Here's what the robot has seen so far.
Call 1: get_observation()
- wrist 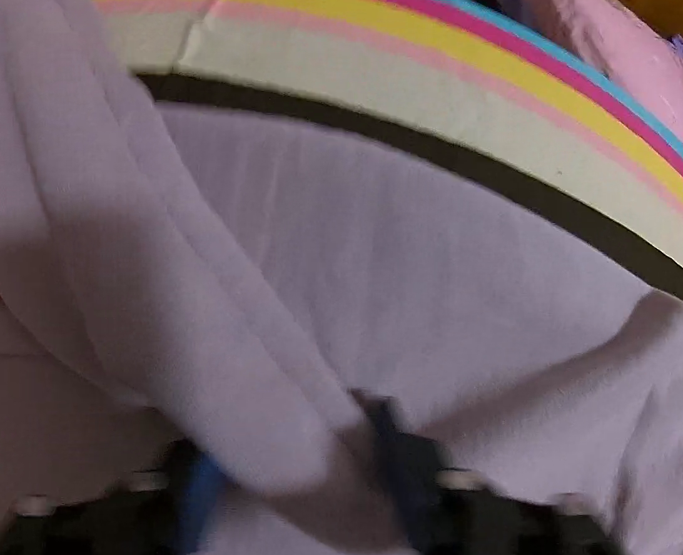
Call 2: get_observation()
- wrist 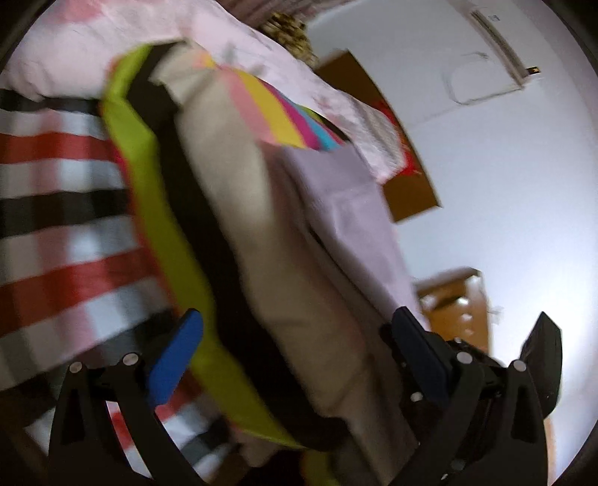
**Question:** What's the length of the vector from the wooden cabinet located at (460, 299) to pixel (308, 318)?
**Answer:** approximately 1821 millimeters

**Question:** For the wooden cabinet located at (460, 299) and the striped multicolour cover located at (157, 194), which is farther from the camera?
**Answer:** the wooden cabinet

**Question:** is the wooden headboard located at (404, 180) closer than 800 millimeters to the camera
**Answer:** no

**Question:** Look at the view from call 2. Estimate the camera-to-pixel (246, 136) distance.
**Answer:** approximately 192 millimeters

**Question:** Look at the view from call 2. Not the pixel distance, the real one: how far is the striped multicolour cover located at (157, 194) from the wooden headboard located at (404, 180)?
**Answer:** approximately 1701 millimeters

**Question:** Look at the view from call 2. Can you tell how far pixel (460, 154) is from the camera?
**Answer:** approximately 1324 millimeters

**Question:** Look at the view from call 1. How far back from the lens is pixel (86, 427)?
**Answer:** approximately 110 millimeters

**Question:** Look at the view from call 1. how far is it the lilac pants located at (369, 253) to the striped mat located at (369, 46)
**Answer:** approximately 148 millimeters

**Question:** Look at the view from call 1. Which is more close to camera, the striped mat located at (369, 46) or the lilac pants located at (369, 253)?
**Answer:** the lilac pants

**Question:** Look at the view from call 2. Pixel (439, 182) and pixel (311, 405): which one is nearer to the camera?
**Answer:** pixel (311, 405)

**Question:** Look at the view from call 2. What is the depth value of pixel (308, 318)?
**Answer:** approximately 179 millimeters

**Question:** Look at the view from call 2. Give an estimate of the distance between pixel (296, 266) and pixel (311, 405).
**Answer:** approximately 122 millimeters

